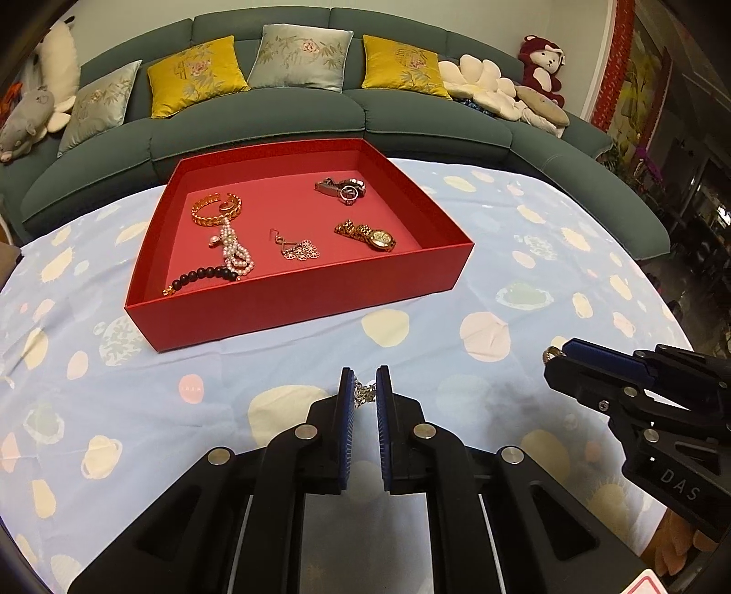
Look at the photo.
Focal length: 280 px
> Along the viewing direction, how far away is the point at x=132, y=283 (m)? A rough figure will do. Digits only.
0.13
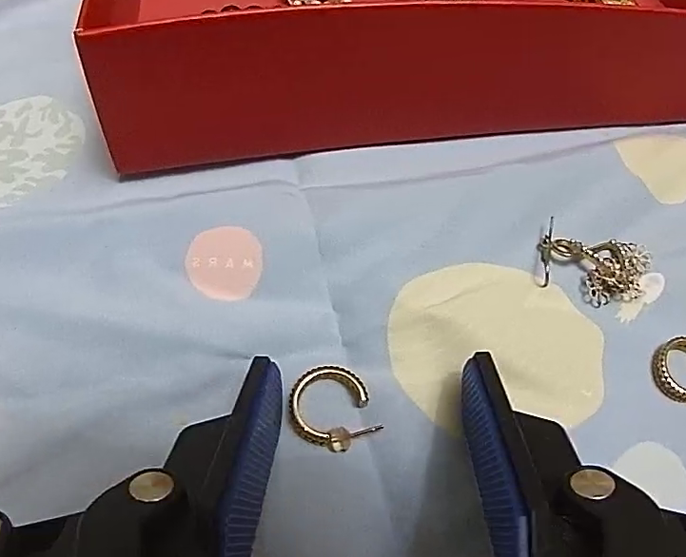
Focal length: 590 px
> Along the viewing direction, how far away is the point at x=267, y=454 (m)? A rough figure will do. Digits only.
0.11
